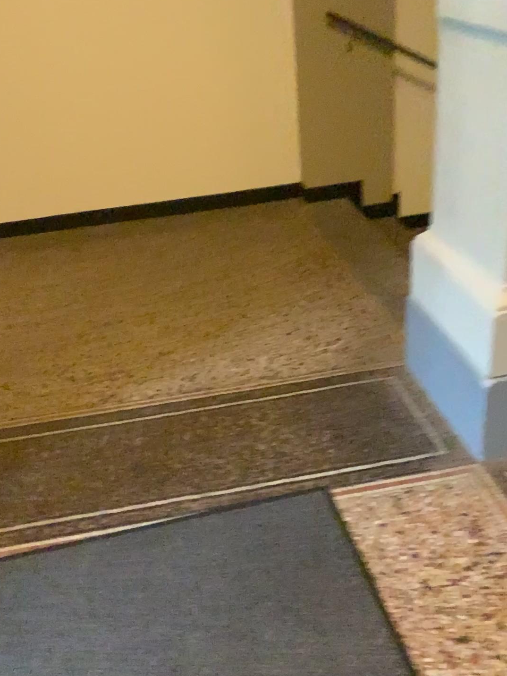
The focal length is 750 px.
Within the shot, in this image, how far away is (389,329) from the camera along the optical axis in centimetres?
308

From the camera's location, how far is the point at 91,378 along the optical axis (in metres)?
2.94

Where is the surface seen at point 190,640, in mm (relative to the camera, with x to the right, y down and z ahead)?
(-147, 716, 1757)

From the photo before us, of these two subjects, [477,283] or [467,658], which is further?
[477,283]

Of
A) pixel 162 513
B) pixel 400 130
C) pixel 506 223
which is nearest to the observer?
pixel 506 223

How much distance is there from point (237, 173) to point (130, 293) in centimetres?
134

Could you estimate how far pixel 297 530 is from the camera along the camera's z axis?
2070 mm

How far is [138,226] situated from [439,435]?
2621mm

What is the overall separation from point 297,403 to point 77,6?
2.66 metres

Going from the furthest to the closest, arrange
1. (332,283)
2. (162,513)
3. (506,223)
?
1. (332,283)
2. (162,513)
3. (506,223)

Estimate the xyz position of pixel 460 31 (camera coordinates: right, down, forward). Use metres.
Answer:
(0.59, -0.88, 2.19)

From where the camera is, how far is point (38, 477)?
2.41 meters

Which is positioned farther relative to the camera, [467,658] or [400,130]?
[400,130]

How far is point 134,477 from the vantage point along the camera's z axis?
2352 millimetres

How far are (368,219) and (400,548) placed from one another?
263 centimetres

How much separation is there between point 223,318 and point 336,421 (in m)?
0.96

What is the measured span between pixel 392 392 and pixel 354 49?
2.43 metres

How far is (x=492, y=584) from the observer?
5.99 ft

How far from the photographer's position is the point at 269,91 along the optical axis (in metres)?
4.44

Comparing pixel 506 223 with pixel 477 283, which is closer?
pixel 506 223

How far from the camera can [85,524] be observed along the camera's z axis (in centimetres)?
218

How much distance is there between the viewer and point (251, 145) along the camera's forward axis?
15.0 feet

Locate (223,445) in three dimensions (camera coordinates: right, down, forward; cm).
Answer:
(-10, 36, 246)
